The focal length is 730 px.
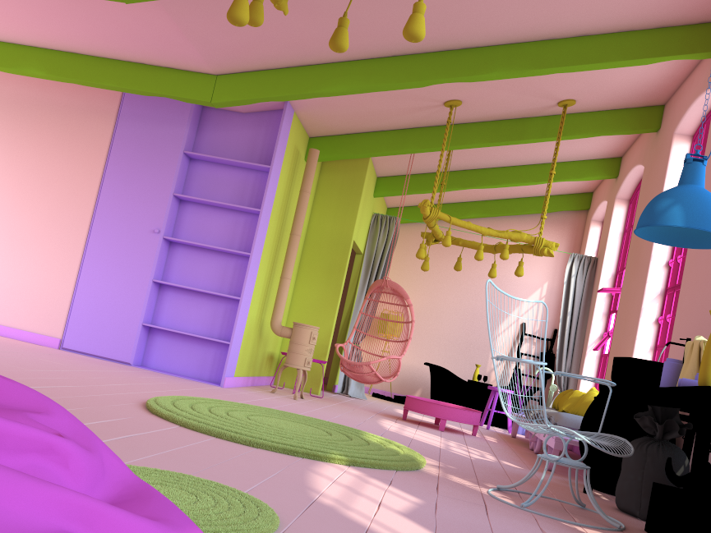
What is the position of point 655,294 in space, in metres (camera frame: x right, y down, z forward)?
(3.07, 0.29, 7.57)

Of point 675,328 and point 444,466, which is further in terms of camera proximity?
point 675,328

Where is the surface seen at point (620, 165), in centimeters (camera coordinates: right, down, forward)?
(371, -141, 1038)

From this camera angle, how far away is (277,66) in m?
6.86

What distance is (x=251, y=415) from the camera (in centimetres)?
505

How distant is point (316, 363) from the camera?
946 centimetres

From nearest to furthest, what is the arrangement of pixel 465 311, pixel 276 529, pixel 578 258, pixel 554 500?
pixel 276 529 < pixel 554 500 < pixel 578 258 < pixel 465 311

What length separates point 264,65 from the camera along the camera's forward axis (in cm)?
683

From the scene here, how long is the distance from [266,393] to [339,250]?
2547 millimetres

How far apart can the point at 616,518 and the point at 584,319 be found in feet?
21.0

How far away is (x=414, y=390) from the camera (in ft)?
40.9

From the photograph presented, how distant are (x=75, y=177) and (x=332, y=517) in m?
6.23

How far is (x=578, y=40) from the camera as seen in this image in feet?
21.6

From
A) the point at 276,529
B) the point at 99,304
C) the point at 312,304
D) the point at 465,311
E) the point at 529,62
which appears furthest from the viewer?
the point at 465,311

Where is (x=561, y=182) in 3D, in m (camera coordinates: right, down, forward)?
(3.26, -1.32, 11.69)

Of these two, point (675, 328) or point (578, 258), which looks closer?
point (675, 328)

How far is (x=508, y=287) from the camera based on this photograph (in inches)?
494

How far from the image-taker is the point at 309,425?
5.19 meters

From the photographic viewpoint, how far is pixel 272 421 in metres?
4.88

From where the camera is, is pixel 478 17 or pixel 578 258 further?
pixel 578 258

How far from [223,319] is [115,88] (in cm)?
255

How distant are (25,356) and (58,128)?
2.94 meters

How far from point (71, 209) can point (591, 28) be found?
5485 mm
